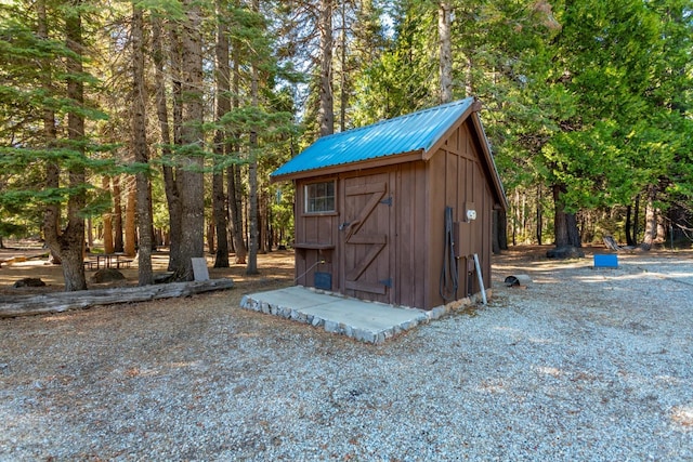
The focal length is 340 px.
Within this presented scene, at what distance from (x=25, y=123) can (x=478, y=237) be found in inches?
361

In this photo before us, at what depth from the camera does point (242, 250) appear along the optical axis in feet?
44.8

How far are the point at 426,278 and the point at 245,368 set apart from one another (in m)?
3.00

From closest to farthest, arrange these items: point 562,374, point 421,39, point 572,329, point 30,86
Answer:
point 562,374, point 572,329, point 30,86, point 421,39

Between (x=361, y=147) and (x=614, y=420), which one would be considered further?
(x=361, y=147)

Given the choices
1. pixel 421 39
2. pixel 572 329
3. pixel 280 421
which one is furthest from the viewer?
pixel 421 39

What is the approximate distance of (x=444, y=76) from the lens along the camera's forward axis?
30.4ft

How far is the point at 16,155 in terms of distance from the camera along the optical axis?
5438mm

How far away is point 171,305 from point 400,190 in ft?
15.9

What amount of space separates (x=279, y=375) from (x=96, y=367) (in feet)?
6.83

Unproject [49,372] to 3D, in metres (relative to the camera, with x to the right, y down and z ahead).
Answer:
(-3.16, 1.51, 3.63)

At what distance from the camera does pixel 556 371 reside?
366 centimetres

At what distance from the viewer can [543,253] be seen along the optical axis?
15625mm

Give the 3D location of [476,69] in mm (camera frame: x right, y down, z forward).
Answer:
(3931, -4860, 10273)

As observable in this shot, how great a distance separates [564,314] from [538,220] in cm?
2173

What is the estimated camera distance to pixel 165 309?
6.22 metres

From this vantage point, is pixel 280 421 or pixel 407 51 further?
pixel 407 51

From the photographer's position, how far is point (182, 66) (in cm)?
880

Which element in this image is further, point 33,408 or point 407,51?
point 407,51

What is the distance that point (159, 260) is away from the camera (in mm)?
15523

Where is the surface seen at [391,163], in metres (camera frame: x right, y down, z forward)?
(0.73, -1.08, 5.51)

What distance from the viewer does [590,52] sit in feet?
37.9

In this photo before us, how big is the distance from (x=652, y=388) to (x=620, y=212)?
24.5 m
